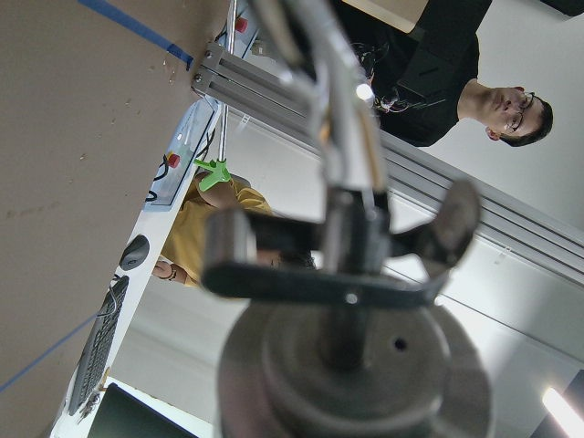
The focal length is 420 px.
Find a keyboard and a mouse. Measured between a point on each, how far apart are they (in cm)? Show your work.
Keyboard: pixel (94, 356), depth ≈ 109.4 cm
Mouse: pixel (134, 255), depth ≈ 100.7 cm
Difference in the image plane ≈ 30.4 cm
Depth difference = 109.4 − 100.7 = 8.7 cm
Distance = √(difference in the image plane² + depth difference²) = √(30.4² + 8.7²) = 31.6 cm
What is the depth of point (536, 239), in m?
0.57
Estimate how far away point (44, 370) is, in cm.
54.8
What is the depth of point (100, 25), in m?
0.32
